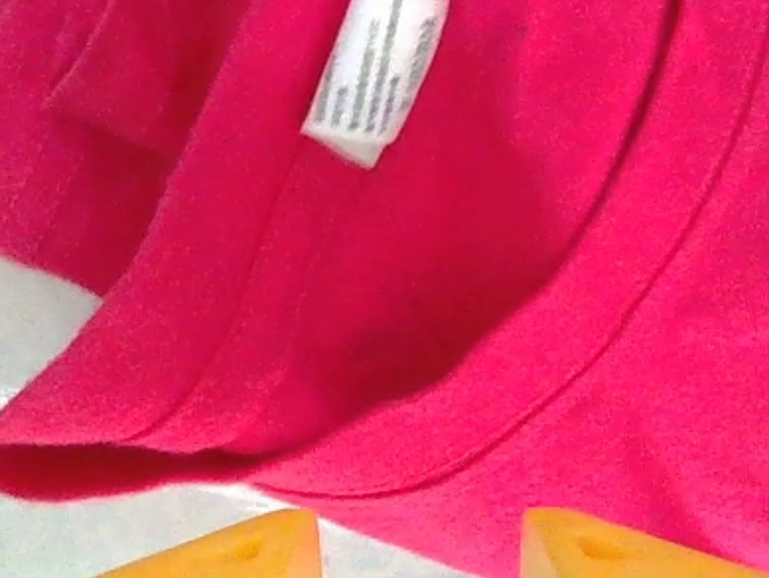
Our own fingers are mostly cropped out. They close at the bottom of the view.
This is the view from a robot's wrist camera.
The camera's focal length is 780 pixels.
Input: Estimate the left/right move needed to align the gripper with the white tag at (373, 70).
Output: 7 mm to the left
Input: How far sideways, vertically and forward or back is the red inside-out t-shirt at (742, 178) from the tool tip?
Options: 57 mm to the right; 25 mm up; 60 mm forward | 57 mm to the left; 25 mm down; 60 mm forward | 57 mm to the left; 25 mm up; 60 mm forward | 57 mm to the right; 25 mm down; 60 mm forward
Output: 57 mm to the right; 25 mm up; 60 mm forward
